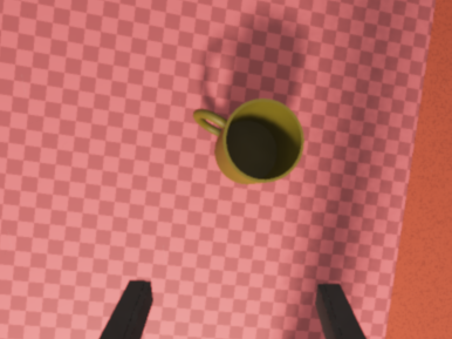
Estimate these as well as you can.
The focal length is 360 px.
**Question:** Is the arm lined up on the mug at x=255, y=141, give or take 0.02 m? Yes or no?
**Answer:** No.

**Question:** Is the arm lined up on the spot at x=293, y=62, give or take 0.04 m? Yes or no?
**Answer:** No.

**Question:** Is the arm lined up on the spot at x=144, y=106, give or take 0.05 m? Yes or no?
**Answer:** No.

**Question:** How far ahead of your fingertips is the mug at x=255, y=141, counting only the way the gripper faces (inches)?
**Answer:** 13.5 in forward.

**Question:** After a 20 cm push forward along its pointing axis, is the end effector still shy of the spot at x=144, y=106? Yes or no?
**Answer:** Yes.

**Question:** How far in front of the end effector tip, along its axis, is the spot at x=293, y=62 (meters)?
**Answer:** The spot at x=293, y=62 is 0.392 m ahead.

